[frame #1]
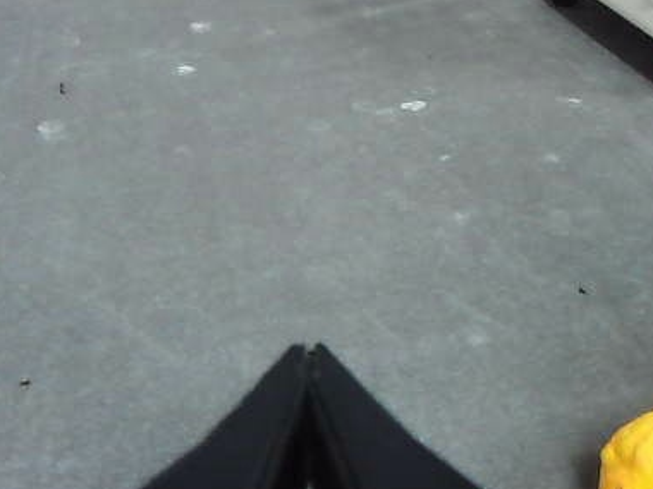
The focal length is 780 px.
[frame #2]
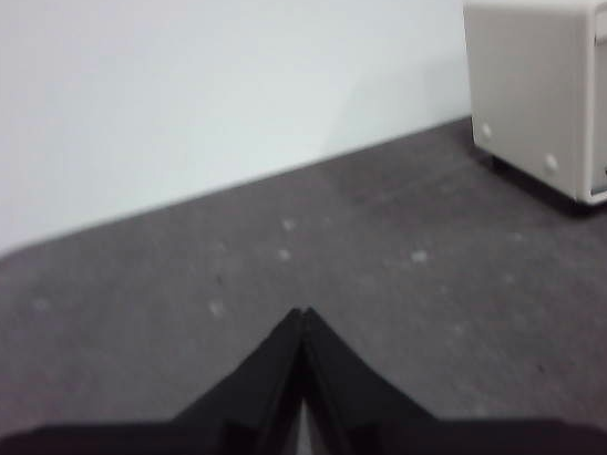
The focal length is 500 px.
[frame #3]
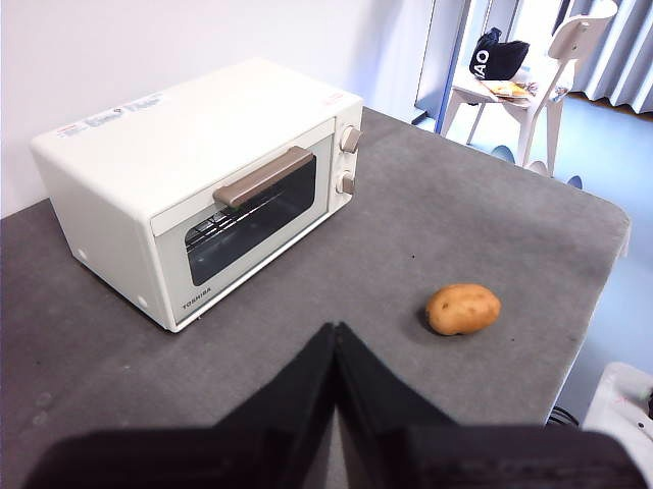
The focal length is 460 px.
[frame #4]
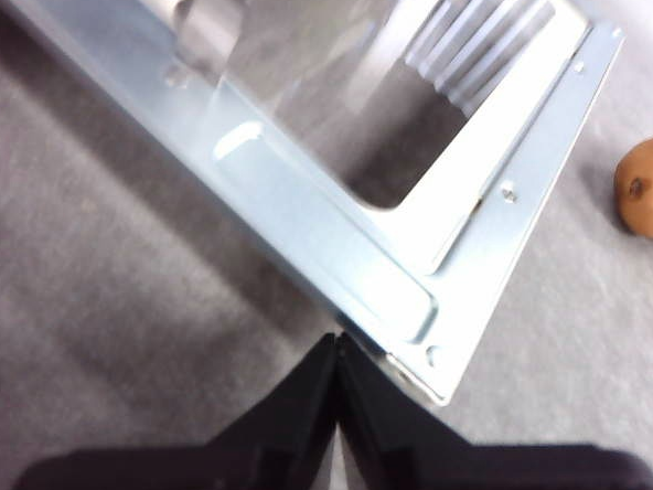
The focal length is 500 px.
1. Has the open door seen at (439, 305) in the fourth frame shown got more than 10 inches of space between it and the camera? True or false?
False
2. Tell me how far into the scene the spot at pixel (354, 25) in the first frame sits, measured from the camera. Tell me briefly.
Its depth is about 21.6 inches.
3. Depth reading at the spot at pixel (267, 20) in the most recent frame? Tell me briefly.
Roughly 8.9 inches.
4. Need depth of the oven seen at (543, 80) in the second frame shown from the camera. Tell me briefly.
18.1 inches or so.
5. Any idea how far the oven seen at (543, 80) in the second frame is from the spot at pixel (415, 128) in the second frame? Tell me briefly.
Estimated: 14.0 inches.
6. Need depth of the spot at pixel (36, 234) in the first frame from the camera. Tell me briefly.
Approximately 13.8 inches.
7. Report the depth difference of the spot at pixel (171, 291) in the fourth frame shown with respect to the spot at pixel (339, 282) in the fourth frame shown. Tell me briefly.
About 1.1 inches further away.
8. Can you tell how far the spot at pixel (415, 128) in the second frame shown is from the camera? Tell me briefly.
32.0 inches, roughly.
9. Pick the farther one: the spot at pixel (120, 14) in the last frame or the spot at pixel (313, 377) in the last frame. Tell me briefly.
The spot at pixel (120, 14) in the last frame is deeper.
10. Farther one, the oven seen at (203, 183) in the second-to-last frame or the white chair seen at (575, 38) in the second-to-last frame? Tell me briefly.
Probably the white chair.
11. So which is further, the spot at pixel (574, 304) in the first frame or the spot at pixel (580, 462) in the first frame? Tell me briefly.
The spot at pixel (574, 304) in the first frame is deeper.
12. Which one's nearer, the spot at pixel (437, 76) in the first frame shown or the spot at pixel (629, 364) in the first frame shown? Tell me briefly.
The spot at pixel (629, 364) in the first frame shown is closest.
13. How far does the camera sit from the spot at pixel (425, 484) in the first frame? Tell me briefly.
3.4 inches, roughly.
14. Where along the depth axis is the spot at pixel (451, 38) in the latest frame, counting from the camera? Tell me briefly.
About 11.7 inches.
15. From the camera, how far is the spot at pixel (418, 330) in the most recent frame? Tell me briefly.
Estimated at 5.1 inches.
